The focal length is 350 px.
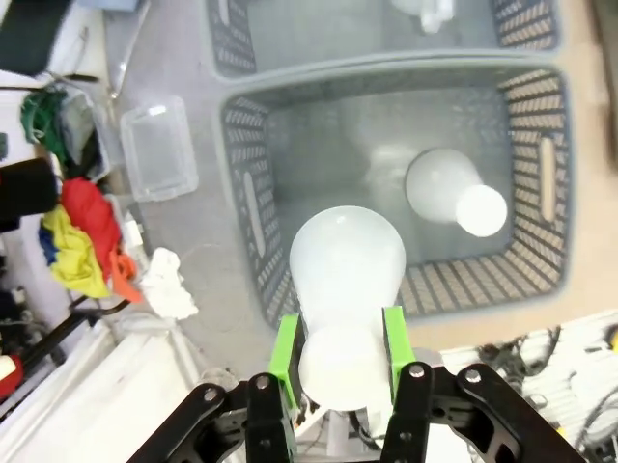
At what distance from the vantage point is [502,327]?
43.5cm

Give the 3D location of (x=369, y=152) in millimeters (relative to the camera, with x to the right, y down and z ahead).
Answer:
(63, -93, 376)

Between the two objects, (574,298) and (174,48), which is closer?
(574,298)

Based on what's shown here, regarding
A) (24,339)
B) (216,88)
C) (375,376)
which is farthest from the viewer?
(24,339)

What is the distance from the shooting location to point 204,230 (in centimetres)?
136.9

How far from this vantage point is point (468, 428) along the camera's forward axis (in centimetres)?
9.1

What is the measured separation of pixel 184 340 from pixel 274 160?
139.8cm

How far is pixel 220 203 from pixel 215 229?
0.109 meters

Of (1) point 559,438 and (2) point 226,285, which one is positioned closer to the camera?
(1) point 559,438

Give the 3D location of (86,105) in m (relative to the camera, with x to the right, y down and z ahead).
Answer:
(-0.897, -0.524, 1.126)

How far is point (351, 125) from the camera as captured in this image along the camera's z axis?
37.0 cm

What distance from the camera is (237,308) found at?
57.22 inches

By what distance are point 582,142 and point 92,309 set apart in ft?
5.976

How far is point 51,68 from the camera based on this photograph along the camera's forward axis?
48.41 inches

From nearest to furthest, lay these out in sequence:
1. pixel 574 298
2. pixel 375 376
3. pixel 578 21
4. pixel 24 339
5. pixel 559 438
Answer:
pixel 559 438 < pixel 375 376 < pixel 578 21 < pixel 574 298 < pixel 24 339

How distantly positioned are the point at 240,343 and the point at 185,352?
30.0 centimetres

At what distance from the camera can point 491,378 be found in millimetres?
91

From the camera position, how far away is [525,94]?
293 mm

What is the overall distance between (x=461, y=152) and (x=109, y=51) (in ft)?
4.999

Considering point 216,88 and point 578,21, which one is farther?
point 578,21

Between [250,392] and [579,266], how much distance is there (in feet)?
1.629

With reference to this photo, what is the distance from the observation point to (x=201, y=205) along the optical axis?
1.341 meters

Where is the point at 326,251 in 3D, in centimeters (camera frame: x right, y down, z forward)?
(0.8, 0.8, 19.3)
